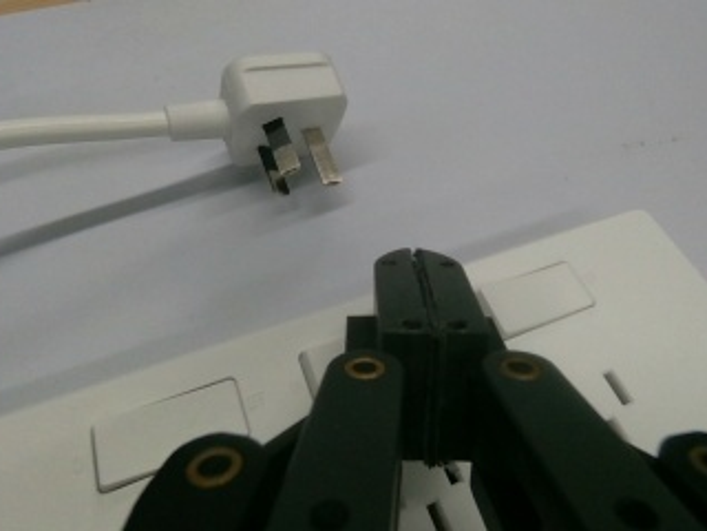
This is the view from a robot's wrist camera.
Report the depth value at the surface at (x=228, y=425). Tell me briefly. It's 99 mm away.
How far does the camera sit from the surface at (x=332, y=286)? Tell me briefly. The depth is 146 mm.
is the camera less than 50 mm away from the surface at (x=9, y=505)
Yes or no? No
Is the surface at (x=71, y=465) less than 50 mm away from where the picture was taken? Yes or no? No
Estimate how far the surface at (x=9, y=505) lies from the surface at (x=562, y=330) in the physical scene. Tell me briefly. Close to 120 mm.
camera to the surface at (x=562, y=330) distance pls
Tell me briefly. About 114 mm from the camera.
How far from the camera would you say the surface at (x=546, y=215) is? Tell me briefly. 164 mm, roughly.
Tell me the distance from the viewpoint to the surface at (x=257, y=63). Tell me briefly. It's roughly 138 mm from the lens.
